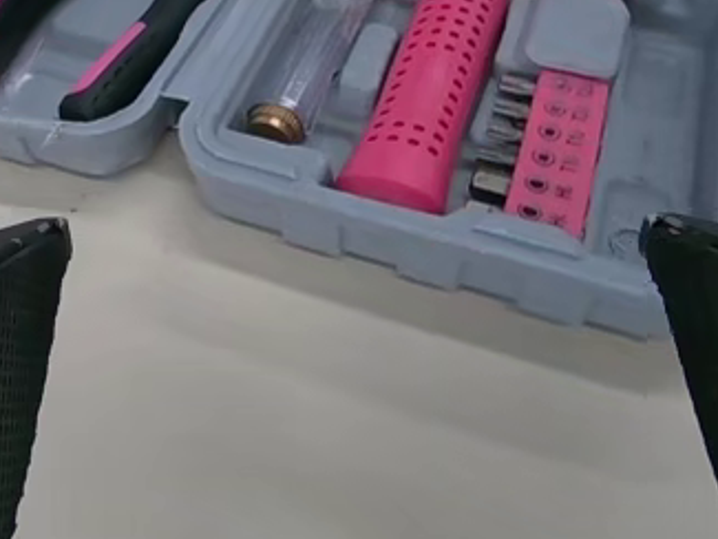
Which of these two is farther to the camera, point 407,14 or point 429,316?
point 407,14

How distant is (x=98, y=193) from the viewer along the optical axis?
0.663ft

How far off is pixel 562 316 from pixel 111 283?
0.10m

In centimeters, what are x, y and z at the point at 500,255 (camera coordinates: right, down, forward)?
(2.7, -0.3, 16.9)

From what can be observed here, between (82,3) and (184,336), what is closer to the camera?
(184,336)

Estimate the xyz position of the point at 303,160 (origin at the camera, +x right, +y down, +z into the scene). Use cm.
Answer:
(-1.2, -2.3, 18.2)

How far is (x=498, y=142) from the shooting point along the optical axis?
197 mm

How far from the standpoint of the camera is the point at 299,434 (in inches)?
6.79

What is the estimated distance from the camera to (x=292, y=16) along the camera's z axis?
21.5cm

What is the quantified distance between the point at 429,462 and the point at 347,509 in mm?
18

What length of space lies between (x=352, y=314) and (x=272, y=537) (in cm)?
4.9

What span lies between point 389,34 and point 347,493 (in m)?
0.11

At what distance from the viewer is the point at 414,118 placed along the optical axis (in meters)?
0.19

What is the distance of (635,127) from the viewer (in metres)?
0.21

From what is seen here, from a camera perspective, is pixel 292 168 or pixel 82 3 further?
pixel 82 3

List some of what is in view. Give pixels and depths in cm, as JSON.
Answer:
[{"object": "case", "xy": [248, 18], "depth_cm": 20.9}]

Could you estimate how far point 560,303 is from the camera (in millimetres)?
175

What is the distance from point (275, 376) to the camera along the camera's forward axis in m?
0.18
